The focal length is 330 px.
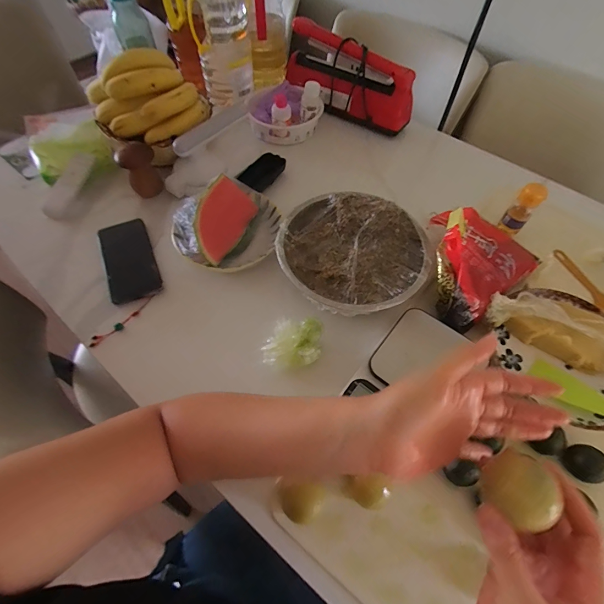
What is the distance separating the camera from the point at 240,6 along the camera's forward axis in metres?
0.577

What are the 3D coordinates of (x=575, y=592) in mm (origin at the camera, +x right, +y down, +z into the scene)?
(172, 183, 210)

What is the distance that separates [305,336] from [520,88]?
2.524ft

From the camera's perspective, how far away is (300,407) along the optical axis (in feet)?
0.953

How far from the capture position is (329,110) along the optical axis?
0.695 meters

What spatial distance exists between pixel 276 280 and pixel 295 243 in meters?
0.075

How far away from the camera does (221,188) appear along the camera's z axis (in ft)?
1.695

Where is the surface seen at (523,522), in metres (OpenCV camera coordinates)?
(0.147, 0.146, 0.222)

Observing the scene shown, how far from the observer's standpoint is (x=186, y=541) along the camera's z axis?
52.8 cm

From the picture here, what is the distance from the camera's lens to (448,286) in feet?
1.465

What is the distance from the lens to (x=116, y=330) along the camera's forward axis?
480mm

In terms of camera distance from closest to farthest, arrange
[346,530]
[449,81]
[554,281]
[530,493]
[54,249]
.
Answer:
[530,493]
[346,530]
[554,281]
[54,249]
[449,81]

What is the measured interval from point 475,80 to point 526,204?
14.23 inches

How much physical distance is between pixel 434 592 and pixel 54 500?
344mm

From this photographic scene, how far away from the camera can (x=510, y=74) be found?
72.5cm

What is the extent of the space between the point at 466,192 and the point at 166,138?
671 millimetres

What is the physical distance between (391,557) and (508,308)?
1.090 ft

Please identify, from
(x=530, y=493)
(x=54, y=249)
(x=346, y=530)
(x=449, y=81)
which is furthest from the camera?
(x=449, y=81)

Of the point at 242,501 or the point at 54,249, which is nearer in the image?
the point at 242,501

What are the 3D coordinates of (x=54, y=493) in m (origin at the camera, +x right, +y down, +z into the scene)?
(-0.171, 0.132, 0.231)

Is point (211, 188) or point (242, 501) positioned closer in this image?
point (242, 501)

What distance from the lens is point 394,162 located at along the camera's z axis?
76.9 cm

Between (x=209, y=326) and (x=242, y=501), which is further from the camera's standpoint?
(x=209, y=326)
